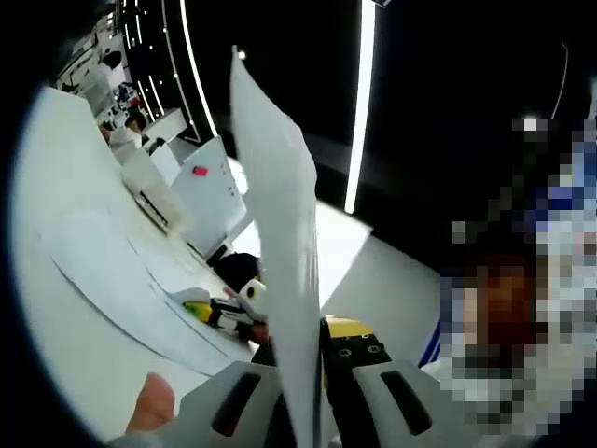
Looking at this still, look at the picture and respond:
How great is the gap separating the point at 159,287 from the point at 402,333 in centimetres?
280.4

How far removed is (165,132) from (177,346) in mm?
6095

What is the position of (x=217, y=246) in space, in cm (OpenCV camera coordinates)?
(-90.8, 20.0, 168.7)

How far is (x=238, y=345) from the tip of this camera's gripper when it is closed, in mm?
280

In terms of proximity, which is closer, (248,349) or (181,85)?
(248,349)

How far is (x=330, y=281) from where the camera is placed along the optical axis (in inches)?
107.49

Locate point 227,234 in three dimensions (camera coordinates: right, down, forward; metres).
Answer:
(-0.829, 0.086, 1.743)

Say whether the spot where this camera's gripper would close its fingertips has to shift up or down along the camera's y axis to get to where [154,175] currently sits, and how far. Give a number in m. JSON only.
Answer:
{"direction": "up", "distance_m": 0.243}

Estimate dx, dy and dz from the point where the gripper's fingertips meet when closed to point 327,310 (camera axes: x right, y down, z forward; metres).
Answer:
(0.187, 1.083, 2.333)

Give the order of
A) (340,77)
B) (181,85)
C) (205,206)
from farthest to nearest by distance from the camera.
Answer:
(181,85) > (340,77) > (205,206)

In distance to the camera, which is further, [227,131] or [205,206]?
[227,131]

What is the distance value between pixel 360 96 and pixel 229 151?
3.77m

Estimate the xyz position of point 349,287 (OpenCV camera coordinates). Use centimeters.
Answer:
(50.1, 88.4, 266.5)

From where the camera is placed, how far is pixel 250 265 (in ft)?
5.29

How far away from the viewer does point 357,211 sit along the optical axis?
3501 mm

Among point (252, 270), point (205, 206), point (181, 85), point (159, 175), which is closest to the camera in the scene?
point (159, 175)

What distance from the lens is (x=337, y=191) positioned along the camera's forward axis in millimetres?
3451

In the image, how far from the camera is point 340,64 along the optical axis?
69.46 inches

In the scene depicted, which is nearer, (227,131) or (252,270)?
(252,270)

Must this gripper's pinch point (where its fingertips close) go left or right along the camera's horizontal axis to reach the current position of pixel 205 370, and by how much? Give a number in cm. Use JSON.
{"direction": "left", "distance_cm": 10.9}

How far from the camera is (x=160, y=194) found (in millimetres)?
628

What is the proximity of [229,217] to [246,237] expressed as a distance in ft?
5.40

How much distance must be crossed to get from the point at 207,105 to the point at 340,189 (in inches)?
138.30

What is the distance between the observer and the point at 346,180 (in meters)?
3.16

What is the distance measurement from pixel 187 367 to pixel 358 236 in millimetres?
3239

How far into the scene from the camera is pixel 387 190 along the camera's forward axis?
9.259 feet

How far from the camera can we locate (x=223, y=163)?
1257 millimetres
